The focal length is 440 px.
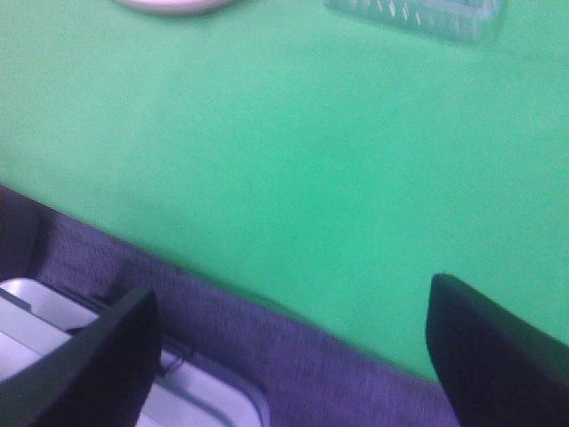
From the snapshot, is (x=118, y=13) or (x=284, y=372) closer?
(x=118, y=13)

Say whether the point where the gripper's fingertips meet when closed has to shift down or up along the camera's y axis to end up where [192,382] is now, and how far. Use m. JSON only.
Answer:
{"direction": "down", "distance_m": 0.259}

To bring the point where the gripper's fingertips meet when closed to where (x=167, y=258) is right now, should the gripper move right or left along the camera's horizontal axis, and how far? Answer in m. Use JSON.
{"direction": "left", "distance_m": 0.086}

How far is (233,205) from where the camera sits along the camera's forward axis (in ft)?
1.092

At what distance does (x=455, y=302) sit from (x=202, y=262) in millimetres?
245

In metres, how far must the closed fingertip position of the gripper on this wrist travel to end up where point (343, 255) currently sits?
0.201

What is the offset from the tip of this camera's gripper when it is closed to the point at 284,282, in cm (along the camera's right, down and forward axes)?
(0.0, 2.9, 19.4)

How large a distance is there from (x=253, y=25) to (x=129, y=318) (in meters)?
0.319

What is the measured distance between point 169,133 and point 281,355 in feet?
2.366

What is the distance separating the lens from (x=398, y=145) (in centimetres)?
33.5

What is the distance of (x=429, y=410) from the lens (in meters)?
0.885

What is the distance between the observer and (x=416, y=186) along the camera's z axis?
32.5 cm

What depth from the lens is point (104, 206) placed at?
0.340 meters

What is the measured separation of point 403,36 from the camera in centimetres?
35.7

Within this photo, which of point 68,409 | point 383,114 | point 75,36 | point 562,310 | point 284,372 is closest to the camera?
point 68,409

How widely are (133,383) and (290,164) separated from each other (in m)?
0.248

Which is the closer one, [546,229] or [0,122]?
[546,229]

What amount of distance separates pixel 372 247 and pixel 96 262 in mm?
916

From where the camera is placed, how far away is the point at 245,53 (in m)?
0.364

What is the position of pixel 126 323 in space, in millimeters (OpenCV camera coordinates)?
(-35, 27, 98)

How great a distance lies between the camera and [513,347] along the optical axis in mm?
82

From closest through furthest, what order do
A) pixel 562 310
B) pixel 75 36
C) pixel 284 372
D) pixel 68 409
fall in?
1. pixel 68 409
2. pixel 562 310
3. pixel 75 36
4. pixel 284 372

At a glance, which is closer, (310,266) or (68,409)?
(68,409)

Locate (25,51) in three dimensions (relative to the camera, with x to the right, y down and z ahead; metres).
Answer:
(-0.219, -0.124, 0.379)

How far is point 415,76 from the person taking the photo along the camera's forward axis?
1.141ft

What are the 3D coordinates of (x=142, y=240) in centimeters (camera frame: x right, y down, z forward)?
(-10.6, 3.2, 33.2)

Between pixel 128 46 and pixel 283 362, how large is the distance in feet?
2.484
